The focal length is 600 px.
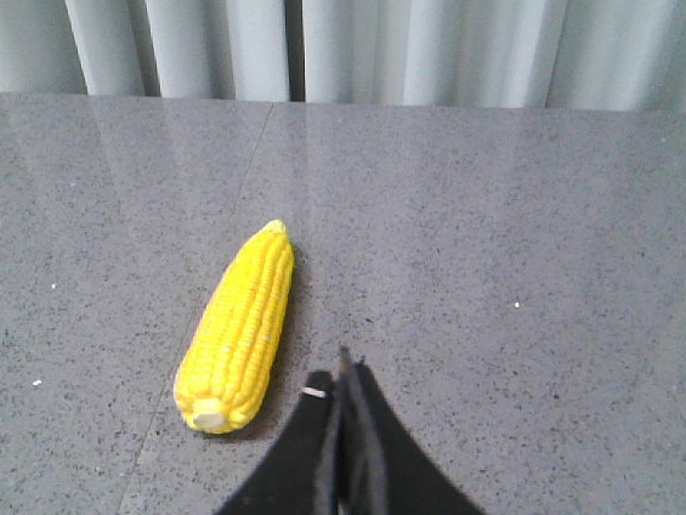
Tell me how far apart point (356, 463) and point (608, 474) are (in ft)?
0.962

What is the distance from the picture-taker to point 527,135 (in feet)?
2.089

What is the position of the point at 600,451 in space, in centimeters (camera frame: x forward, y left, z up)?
(33.6, -14.1, -10.6)

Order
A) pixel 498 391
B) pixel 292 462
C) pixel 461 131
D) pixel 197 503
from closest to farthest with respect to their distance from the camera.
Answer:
pixel 292 462 → pixel 197 503 → pixel 498 391 → pixel 461 131

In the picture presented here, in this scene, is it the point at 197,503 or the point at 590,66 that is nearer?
the point at 197,503

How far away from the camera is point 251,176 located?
0.566 metres

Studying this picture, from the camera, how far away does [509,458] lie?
1.088 feet

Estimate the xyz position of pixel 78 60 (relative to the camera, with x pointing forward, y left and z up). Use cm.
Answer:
(72.2, 32.1, 23.9)

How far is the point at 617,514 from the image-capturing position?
307mm

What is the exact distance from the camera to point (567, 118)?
67.0 centimetres

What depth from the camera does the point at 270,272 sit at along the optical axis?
38.6 cm

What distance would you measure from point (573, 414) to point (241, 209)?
12.17 inches

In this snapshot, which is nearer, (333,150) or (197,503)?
(197,503)

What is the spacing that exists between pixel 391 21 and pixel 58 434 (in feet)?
1.722

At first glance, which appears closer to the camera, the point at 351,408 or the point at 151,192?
the point at 351,408

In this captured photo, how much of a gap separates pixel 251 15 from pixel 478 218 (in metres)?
0.344

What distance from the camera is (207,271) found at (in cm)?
45.4

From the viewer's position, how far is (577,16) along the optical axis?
650mm

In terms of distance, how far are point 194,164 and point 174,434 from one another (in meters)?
0.313

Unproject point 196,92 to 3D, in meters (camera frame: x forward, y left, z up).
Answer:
(0.719, 0.178, 0.199)

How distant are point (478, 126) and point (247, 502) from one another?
625 millimetres

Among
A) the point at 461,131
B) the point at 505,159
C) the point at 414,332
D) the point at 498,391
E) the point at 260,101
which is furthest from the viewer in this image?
the point at 260,101

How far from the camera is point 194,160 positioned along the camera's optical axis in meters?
0.588
